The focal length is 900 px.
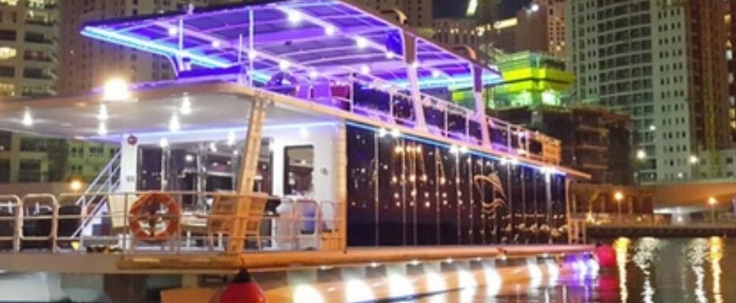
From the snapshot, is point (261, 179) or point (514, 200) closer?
point (261, 179)

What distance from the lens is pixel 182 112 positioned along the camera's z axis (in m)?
14.6

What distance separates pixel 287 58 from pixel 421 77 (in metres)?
4.46

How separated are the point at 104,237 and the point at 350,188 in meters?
4.58

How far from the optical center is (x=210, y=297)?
13.1 metres

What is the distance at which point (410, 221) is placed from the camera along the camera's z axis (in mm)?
17735

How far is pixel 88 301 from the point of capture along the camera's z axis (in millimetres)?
14108

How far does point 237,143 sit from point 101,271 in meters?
5.01

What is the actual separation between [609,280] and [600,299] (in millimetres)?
6461

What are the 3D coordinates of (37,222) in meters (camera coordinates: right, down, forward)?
(-5.72, 1.24, 15.60)

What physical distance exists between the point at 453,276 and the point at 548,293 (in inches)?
79.0

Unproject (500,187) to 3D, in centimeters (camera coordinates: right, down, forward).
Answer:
(322, 88, 2203)

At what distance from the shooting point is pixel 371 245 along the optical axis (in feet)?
53.4

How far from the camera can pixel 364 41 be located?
727 inches

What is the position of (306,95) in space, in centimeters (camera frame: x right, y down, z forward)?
(-112, -102, 1625)

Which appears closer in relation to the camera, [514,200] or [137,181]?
[137,181]

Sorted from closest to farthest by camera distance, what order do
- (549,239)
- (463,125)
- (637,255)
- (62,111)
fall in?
(62,111)
(463,125)
(549,239)
(637,255)

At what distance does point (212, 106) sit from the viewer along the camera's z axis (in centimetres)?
1384

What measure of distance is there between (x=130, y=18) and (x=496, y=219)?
10082 mm

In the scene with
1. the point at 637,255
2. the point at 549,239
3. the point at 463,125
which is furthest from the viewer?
the point at 637,255

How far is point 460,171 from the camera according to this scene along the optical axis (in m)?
19.9

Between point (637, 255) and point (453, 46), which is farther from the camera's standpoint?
point (637, 255)

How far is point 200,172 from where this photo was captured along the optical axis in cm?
1727
